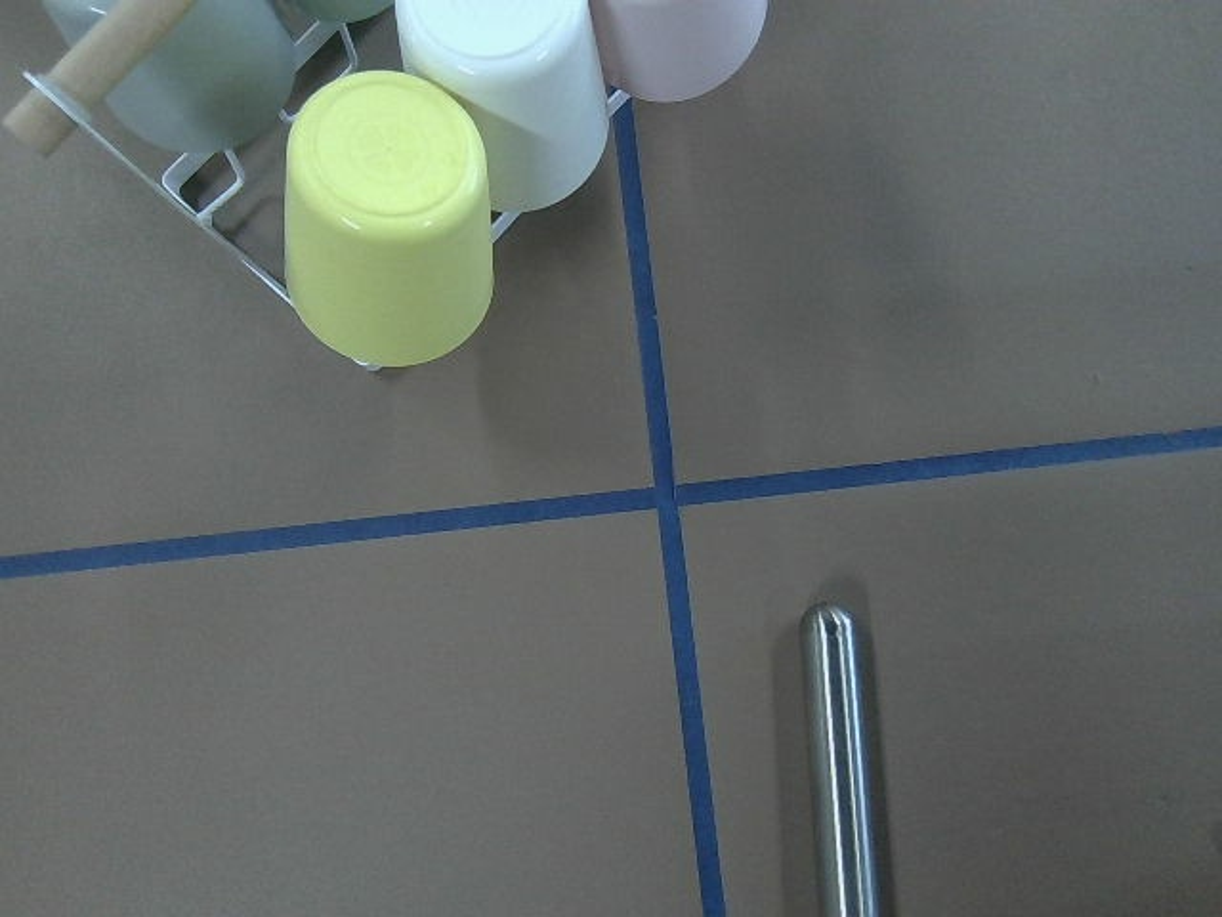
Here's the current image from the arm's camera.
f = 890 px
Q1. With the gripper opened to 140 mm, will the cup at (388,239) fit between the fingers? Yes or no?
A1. Yes

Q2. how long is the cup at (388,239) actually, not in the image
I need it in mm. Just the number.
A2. 97

